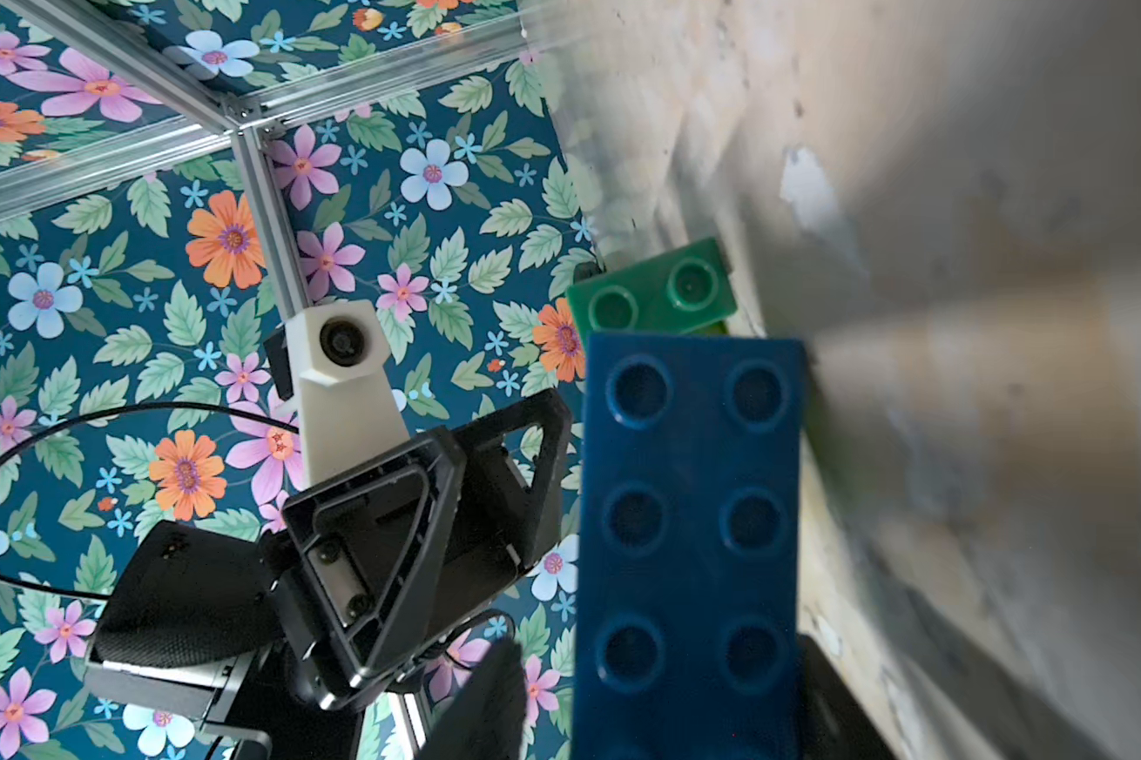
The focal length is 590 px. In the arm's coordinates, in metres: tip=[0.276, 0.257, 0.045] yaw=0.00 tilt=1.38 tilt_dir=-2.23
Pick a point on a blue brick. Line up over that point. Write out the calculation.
Blue brick: at (685, 548)
Spot straight below the gripper: (860, 589)
Gap right in the image ~ -0.017 m
Gap up in the image ~ 0.021 m
Image right, in the arm's axes = (cos(yaw), sin(yaw)) = (cos(0.00), sin(0.00)) = (1.000, 0.000)
Image up, in the arm's axes = (-sin(yaw), cos(yaw)) = (0.000, 1.000)
Move = gap right * image right + gap up * image up = -0.017 * (1.000, 0.000) + 0.021 * (0.000, 1.000) = (-0.017, 0.021) m
Target = tip + move = (0.276, 0.257) + (-0.017, 0.021) = (0.259, 0.278) m
Distance to move = sqrt((-0.017)**2 + 0.021**2) = 0.027 m
Already lined up (within 0.02 m)? 0.027 >= 0.02, so no
